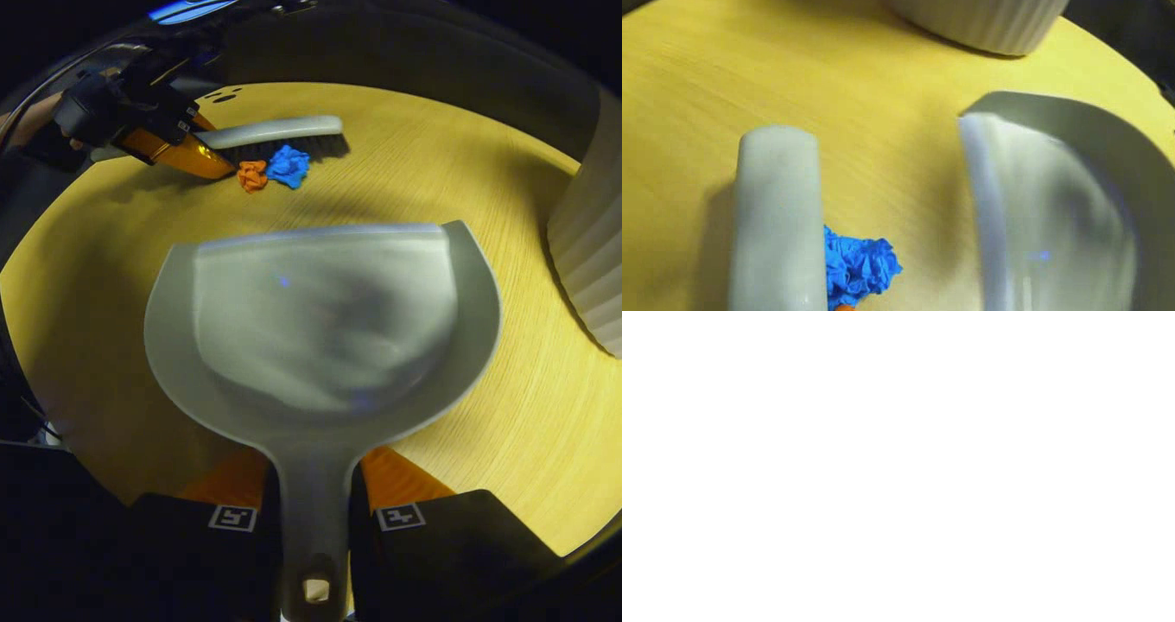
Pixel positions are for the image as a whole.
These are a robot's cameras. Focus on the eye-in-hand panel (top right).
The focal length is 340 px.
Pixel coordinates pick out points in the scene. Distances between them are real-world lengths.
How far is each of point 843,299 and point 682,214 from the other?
0.324 ft

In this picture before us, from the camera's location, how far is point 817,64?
0.790 ft

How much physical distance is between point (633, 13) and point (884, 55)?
0.862ft

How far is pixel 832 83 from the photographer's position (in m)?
0.23

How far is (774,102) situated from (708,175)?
0.238 feet

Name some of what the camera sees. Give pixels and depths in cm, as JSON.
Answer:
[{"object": "broom", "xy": [777, 268], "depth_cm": 10.3}]

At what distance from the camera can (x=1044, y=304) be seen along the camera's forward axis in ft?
0.57

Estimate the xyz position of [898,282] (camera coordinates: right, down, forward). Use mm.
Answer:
(3, 71, 159)

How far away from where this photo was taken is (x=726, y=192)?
16.1 cm

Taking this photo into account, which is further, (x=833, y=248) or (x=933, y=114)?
(x=933, y=114)

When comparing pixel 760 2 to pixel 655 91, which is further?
pixel 760 2

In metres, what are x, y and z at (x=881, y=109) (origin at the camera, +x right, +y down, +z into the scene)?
(-0.010, -0.035, 0.226)

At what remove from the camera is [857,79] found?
239mm

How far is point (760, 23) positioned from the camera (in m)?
0.26

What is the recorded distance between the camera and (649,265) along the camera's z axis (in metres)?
0.12

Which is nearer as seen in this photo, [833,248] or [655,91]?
[833,248]

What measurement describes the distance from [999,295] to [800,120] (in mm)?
164

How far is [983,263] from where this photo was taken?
18.0 cm
